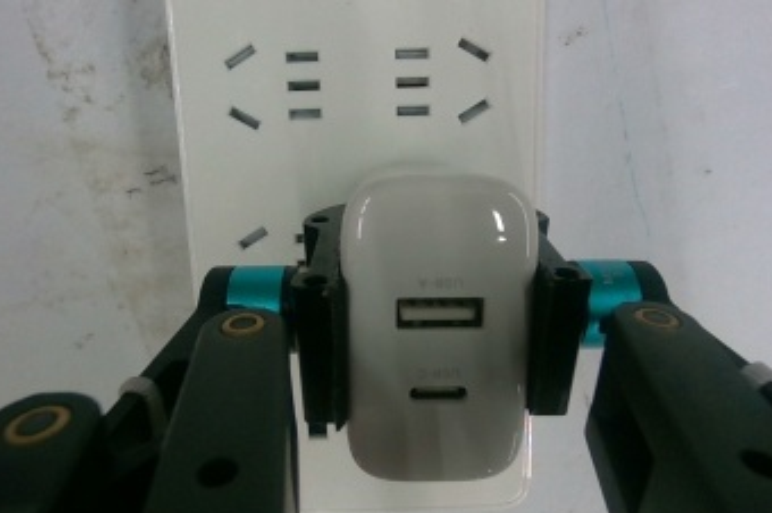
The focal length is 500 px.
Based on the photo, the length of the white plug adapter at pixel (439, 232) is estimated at 6.0 cm.
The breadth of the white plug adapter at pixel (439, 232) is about 3.3 cm.
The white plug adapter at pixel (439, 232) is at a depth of 8.7 cm.
